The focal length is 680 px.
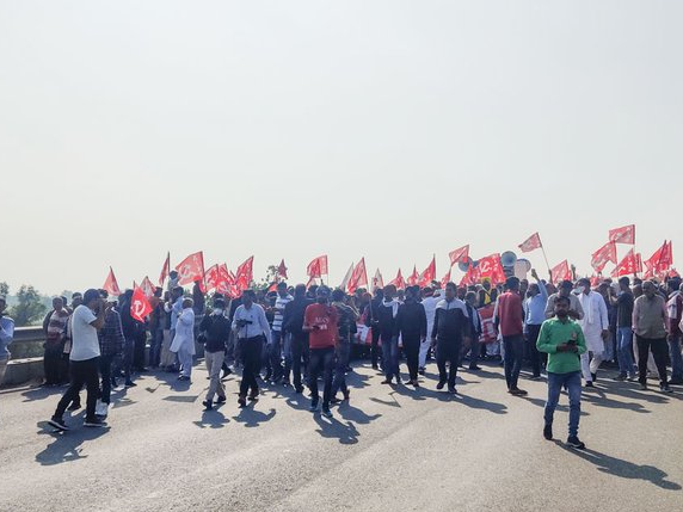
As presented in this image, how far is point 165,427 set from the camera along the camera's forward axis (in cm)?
920

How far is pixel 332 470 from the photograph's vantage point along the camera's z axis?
22.0ft

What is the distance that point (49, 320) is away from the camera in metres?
13.0

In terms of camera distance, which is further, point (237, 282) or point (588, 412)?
point (237, 282)

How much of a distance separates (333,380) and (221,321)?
85.0 inches

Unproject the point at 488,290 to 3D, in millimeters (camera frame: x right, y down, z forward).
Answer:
(4374, 1050, 20483)

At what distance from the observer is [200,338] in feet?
36.7

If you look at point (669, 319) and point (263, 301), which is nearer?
point (669, 319)

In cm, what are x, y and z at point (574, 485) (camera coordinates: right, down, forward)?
(214, 211, 628)

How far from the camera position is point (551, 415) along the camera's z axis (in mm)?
8334

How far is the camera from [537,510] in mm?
5501

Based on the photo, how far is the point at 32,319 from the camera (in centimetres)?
7298

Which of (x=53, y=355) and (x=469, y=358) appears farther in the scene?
(x=469, y=358)

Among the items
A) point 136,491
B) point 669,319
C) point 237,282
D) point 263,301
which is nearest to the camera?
point 136,491

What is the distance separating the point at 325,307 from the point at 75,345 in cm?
386

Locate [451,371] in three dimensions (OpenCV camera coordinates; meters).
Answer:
(2.00, 2.11, 12.40)

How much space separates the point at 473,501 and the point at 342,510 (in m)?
1.13

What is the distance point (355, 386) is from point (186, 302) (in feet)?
13.2

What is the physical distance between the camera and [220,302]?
1119 cm

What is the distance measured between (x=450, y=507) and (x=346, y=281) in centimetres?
2349

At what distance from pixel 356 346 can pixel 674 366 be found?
8591 millimetres

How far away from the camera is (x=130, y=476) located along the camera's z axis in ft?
21.3

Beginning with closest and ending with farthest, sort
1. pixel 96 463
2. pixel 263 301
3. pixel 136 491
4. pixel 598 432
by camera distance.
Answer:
1. pixel 136 491
2. pixel 96 463
3. pixel 598 432
4. pixel 263 301
